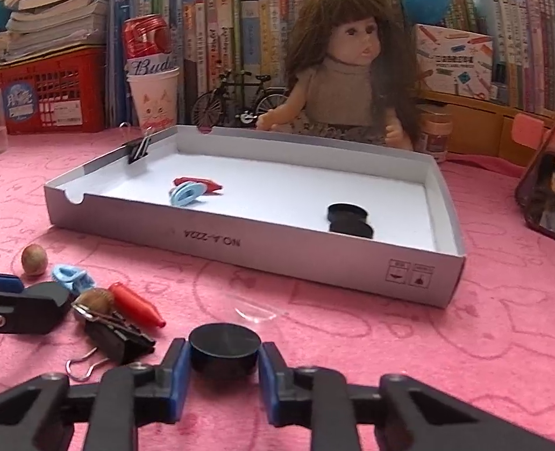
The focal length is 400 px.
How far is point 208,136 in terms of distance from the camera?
46.9 centimetres

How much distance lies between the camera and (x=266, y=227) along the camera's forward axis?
235mm

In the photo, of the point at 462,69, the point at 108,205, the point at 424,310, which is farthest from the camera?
the point at 462,69

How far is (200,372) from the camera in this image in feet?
0.49

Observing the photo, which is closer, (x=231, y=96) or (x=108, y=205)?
(x=108, y=205)

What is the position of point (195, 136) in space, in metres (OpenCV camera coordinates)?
(-0.098, -0.110, 0.474)

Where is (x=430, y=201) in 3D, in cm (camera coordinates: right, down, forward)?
(14.6, -2.4, 36.2)

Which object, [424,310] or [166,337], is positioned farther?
[424,310]

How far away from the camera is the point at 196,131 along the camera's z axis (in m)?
0.47

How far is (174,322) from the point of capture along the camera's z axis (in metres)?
0.20

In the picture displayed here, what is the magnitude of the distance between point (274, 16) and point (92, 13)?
29.0cm

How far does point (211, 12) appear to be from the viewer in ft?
1.87

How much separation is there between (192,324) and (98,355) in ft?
0.17

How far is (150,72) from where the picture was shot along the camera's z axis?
20.55 inches

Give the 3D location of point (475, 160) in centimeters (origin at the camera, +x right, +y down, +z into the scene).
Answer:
(28.9, -9.7, 52.7)

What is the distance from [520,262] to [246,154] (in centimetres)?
31.4

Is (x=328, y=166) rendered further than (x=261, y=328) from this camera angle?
Yes

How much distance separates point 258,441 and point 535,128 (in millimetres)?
436

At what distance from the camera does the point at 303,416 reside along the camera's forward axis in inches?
3.74

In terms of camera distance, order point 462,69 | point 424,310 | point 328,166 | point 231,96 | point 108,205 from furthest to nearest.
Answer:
point 231,96
point 462,69
point 328,166
point 108,205
point 424,310

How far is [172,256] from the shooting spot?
25.9 centimetres

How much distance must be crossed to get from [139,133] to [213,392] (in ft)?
1.73

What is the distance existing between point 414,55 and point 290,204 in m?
0.33
